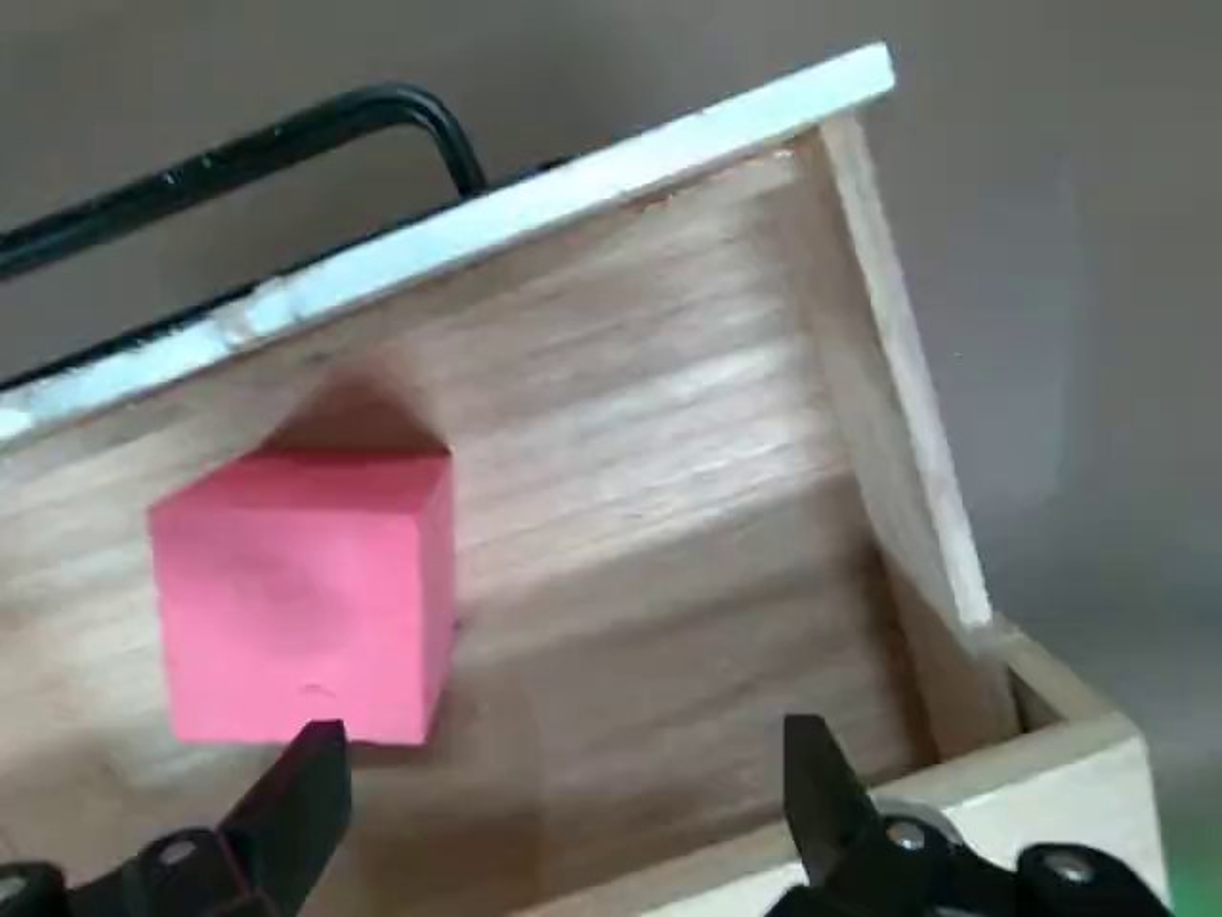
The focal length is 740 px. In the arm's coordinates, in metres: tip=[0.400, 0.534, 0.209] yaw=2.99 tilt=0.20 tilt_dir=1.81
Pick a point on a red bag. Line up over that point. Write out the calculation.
Red bag: pixel (308, 595)
Where the gripper would land: (566, 559)
Gap right in the picture ≈ -0.058 m
Gap up in the picture ≈ 0.022 m (as if seen from straight overhead; perspective puts the point's pixel below the landing spot)
Picture right, in the arm's axes = (cos(yaw), sin(yaw)) = (cos(2.99), sin(2.99)) = (-0.989, 0.151)
Picture up, in the arm's axes = (-sin(yaw), cos(yaw)) = (-0.151, -0.989)
Move = gap right · picture right + gap up · picture up = -0.058 · (-0.989, 0.151) + 0.022 · (-0.151, -0.989) = (0.054, -0.031) m
Target = tip + move = (0.400, 0.534) + (0.054, -0.031) = (0.454, 0.503) m
Distance to move = √(0.054² + (-0.031)²) = 0.062 m
Lined up before moving (within 0.02 m)? 0.062 ≥ 0.02, so no
